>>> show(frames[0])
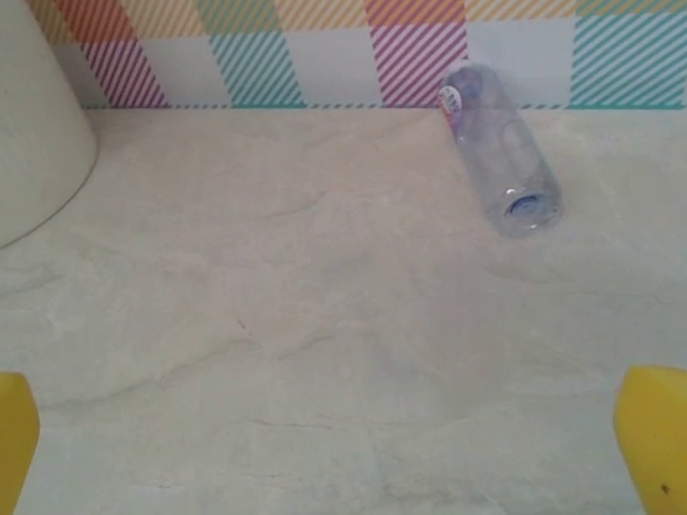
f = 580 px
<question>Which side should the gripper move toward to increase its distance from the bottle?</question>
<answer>left</answer>
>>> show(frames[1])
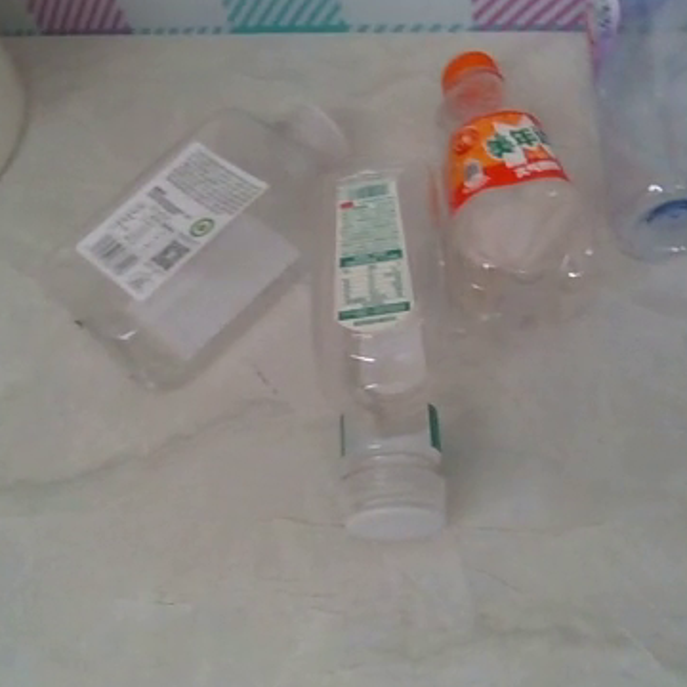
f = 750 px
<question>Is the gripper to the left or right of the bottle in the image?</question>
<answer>left</answer>
